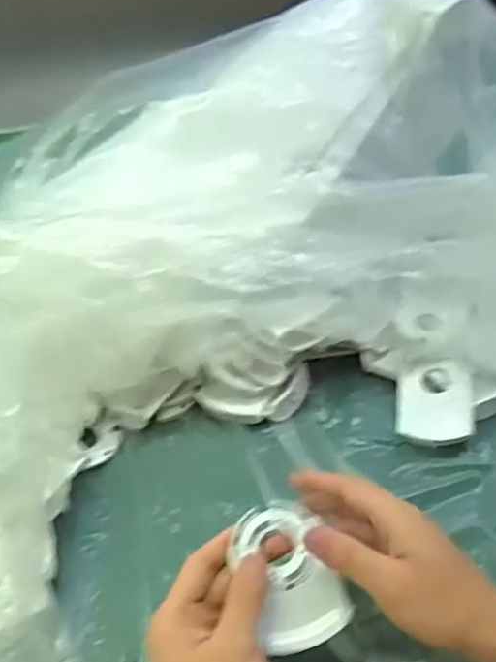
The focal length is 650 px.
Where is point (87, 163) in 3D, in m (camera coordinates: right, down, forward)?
(-0.115, -0.115, 0.553)

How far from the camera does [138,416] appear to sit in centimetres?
54.0

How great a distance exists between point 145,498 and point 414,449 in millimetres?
210

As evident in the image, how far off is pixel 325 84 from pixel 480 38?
5.01 inches

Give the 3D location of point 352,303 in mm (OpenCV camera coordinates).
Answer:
(89, -17, 559)

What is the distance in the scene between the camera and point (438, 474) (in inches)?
18.77

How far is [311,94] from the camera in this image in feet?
1.858

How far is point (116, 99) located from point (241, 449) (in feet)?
0.971

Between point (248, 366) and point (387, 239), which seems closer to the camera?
point (248, 366)

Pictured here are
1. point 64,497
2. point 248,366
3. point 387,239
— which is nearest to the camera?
point 64,497

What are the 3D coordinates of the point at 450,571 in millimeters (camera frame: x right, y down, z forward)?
(108, 128, 319)

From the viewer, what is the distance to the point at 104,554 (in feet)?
1.483

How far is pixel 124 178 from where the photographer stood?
549mm

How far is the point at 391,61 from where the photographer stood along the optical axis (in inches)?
23.04

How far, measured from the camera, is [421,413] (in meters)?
0.502

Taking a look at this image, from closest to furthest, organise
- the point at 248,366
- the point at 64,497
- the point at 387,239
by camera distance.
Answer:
the point at 64,497, the point at 248,366, the point at 387,239

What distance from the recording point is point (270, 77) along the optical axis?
553 millimetres

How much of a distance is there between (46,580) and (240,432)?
0.180 m

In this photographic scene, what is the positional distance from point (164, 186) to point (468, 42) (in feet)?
0.870

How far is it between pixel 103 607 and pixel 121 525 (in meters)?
0.061

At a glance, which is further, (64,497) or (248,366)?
(248,366)

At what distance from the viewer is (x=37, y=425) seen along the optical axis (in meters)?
0.450
